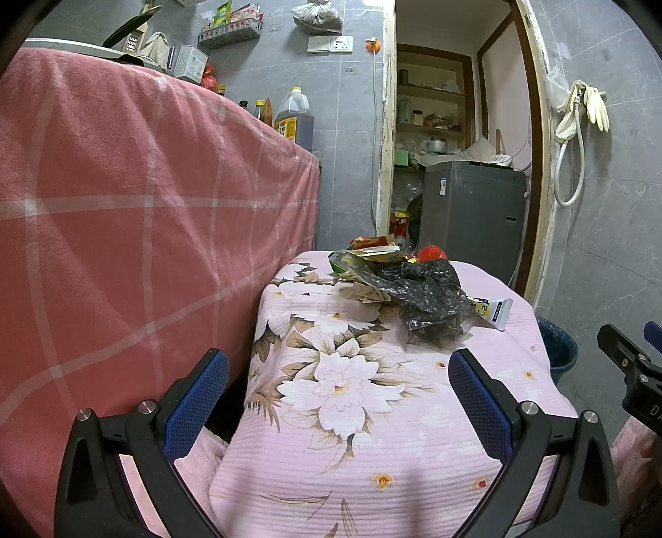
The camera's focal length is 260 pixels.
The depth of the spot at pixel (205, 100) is 20 centimeters.
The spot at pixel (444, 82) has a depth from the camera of 174 centimeters.
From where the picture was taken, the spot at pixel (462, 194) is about 116 centimeters away.
